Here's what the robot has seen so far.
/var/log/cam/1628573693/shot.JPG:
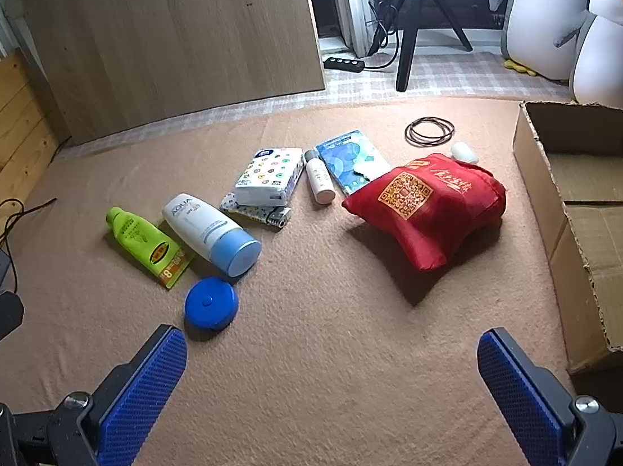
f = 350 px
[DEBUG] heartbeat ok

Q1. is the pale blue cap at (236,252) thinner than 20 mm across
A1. No

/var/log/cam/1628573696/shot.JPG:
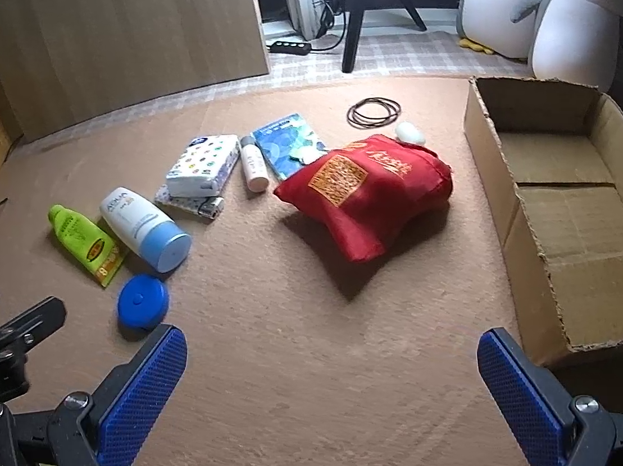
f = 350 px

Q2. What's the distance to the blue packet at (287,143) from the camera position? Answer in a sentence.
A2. The blue packet at (287,143) has a depth from the camera of 347 mm.

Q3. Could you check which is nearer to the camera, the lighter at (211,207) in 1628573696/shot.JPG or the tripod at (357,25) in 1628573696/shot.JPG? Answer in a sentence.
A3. Looking at the lighter at (211,207) in 1628573696/shot.JPG and the tripod at (357,25) in 1628573696/shot.JPG, the camera sits closer to the lighter.

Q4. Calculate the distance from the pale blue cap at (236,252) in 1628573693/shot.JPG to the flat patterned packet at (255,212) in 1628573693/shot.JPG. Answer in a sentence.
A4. The distance separating the pale blue cap at (236,252) in 1628573693/shot.JPG and the flat patterned packet at (255,212) in 1628573693/shot.JPG is roughly 63 mm.

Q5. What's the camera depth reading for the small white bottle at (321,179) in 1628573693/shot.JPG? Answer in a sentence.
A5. The distance from the camera to the small white bottle at (321,179) in 1628573693/shot.JPG is 344 mm.

